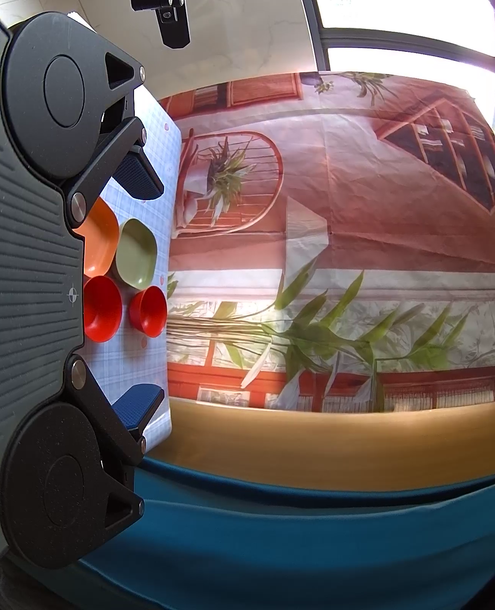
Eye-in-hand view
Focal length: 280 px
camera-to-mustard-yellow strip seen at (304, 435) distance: 29 inches.
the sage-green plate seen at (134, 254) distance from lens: 25 inches.
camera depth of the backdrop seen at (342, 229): 30 inches.
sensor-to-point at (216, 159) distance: 37 inches.
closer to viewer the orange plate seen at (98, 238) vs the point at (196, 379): The orange plate seen at (98, 238).
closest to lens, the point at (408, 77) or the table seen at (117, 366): The table seen at (117, 366).
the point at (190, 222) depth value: 36 inches.
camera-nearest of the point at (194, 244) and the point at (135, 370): The point at (135, 370).
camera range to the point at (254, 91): 37 inches.
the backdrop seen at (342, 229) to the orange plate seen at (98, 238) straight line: 25 inches.
